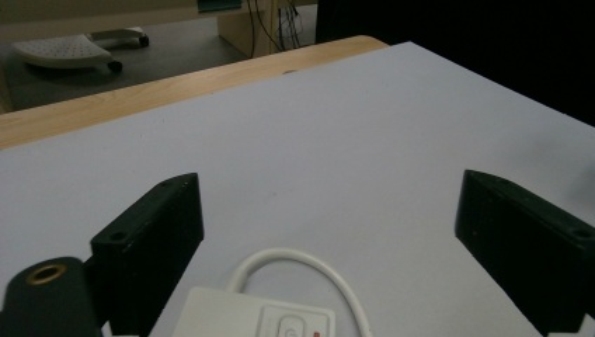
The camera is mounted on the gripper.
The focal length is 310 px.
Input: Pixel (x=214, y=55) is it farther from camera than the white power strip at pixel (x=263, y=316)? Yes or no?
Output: yes
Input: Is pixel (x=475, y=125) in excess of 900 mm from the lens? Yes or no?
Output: no
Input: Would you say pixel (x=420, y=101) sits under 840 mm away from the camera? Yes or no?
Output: yes
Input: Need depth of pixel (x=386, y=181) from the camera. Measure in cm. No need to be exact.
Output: 29 cm
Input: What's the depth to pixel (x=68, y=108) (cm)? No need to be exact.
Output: 35 cm
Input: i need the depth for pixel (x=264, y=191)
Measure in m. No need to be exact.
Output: 0.26 m
